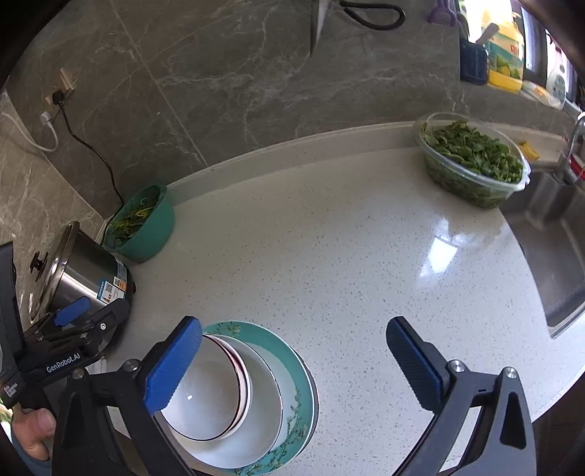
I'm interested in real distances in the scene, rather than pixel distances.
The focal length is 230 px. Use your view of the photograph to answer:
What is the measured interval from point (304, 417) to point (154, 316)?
1.065ft

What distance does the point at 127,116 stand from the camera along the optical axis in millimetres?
332

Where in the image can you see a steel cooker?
(91, 282)

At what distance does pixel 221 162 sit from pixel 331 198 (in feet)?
0.873

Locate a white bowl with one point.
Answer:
[261, 399]

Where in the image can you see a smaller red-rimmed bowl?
[208, 399]

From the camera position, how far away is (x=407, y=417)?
17.0 centimetres

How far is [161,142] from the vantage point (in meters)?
0.409

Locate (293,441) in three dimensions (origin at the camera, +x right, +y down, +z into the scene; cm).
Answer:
(0.2, 19.1, 16.3)

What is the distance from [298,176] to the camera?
451mm

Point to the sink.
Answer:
(555, 249)

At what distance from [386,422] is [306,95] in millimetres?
526

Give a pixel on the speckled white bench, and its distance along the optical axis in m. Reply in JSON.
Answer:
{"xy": [329, 238], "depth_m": 0.342}

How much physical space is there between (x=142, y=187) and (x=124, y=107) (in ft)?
0.785

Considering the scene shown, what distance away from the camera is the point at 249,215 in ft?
1.397

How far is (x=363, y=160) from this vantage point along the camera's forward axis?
1.399ft

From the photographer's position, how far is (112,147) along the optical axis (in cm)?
38.2

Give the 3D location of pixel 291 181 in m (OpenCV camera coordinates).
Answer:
(0.001, -0.140, 0.446)

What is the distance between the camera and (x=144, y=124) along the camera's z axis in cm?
36.1

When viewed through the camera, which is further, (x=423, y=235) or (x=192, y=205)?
(x=192, y=205)

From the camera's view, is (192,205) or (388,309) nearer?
(388,309)

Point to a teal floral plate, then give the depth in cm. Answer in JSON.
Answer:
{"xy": [298, 397], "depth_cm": 19.3}

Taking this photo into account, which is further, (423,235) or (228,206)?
(228,206)
